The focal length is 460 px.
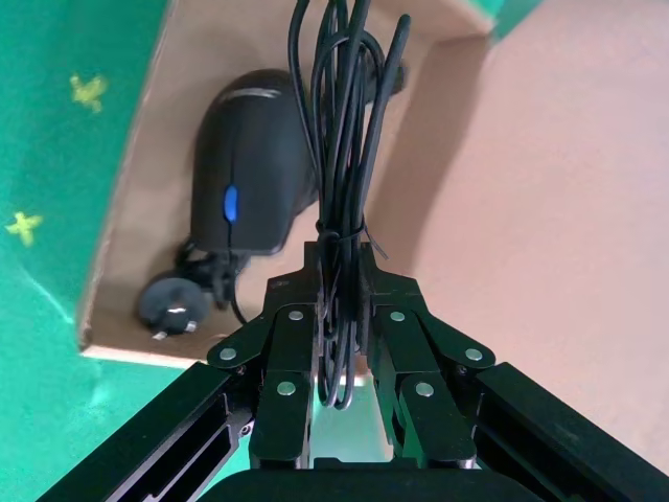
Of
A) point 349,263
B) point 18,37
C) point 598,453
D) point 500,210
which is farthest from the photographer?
point 500,210

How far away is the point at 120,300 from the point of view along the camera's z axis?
26.1cm

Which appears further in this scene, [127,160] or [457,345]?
[127,160]

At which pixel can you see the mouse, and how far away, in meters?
(251, 161), 0.256 meters

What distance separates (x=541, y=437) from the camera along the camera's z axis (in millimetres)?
81

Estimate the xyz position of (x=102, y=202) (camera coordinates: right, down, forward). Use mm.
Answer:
(-127, -27, 244)

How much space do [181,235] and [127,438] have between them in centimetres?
20.9

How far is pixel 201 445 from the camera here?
0.283 ft

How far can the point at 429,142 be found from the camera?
309 millimetres

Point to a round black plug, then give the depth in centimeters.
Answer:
(170, 305), 27.2 centimeters

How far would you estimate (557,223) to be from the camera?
0.27 m

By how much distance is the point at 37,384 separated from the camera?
9.79 inches

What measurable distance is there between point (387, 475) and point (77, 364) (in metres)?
0.25

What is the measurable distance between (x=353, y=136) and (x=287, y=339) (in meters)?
0.06

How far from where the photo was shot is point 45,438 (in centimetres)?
26.0

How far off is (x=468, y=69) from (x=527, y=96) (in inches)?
1.57

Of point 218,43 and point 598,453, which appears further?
point 218,43

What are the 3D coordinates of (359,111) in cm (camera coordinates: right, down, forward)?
(0.7, -3.9, 12.8)

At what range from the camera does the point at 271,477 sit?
0.06 meters
